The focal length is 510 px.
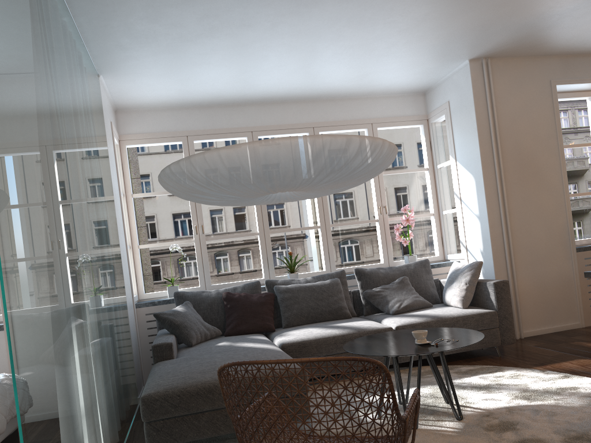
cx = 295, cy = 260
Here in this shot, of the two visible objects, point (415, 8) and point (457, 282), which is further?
point (457, 282)

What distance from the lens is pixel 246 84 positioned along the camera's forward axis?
4.95m

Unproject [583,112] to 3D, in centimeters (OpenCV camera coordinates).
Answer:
(3003, -1536, 5328)

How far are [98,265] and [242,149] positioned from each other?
1.30 m

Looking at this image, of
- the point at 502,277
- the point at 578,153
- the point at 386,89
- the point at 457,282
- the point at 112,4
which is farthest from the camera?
the point at 578,153

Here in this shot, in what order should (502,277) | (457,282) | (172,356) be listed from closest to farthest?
1. (172,356)
2. (457,282)
3. (502,277)

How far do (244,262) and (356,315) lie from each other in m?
55.3

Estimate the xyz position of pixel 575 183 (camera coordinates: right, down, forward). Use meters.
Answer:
(29.06, -7.96, 52.93)

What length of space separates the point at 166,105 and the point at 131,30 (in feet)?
5.62

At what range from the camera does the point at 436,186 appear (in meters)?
5.93

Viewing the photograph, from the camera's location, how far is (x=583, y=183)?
173ft

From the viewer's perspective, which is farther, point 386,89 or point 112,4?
point 386,89

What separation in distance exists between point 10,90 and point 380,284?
3.82 meters

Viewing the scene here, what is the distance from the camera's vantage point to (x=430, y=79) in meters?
5.48

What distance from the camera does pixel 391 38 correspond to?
14.0 feet

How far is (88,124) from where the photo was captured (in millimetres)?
3435

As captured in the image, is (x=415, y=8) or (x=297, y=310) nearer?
(x=415, y=8)

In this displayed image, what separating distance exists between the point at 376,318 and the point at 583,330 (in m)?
2.14

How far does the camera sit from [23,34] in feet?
6.79

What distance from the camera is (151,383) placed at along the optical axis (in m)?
3.04

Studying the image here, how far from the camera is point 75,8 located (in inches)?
127

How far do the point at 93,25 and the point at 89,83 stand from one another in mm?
431

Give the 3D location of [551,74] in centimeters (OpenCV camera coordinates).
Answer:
(261, -190, 521)
